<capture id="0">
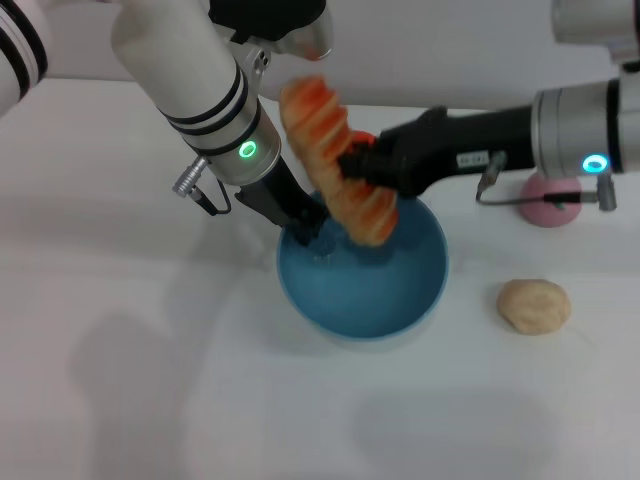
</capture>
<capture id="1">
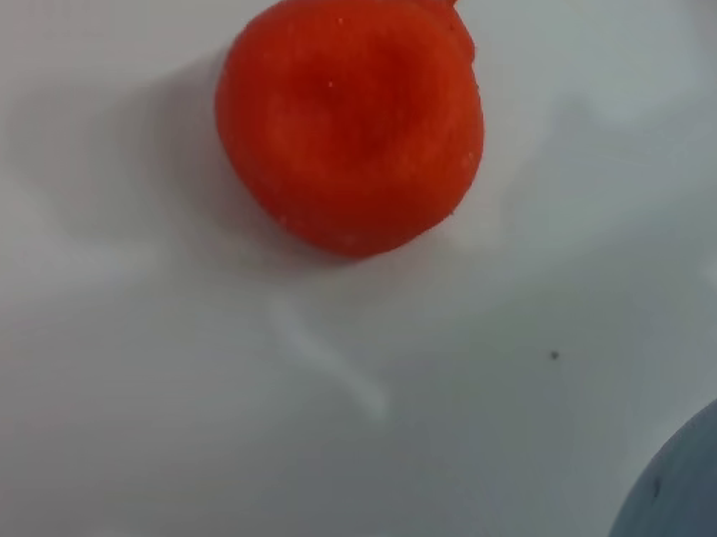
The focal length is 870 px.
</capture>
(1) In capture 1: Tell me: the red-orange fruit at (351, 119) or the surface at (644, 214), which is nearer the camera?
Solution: The red-orange fruit at (351, 119)
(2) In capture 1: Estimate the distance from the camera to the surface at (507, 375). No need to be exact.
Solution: 286mm
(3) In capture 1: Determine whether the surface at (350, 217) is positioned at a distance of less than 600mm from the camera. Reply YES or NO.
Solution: YES
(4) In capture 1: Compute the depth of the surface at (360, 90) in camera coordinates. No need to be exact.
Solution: 250mm
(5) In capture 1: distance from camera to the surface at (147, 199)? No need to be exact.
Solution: 284mm
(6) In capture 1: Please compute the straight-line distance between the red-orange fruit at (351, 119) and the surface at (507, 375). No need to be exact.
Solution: 101mm
